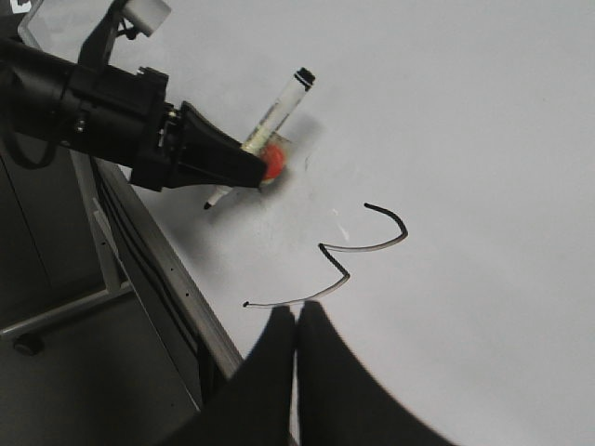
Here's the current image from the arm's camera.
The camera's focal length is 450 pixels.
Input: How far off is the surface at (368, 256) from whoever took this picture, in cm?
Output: 32.6 cm
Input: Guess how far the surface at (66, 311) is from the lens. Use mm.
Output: 1385 mm
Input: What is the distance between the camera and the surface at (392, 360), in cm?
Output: 29.8 cm
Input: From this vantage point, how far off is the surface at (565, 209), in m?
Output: 0.269 m
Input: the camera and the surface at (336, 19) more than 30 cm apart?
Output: Yes
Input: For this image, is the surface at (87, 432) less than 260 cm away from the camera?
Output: Yes
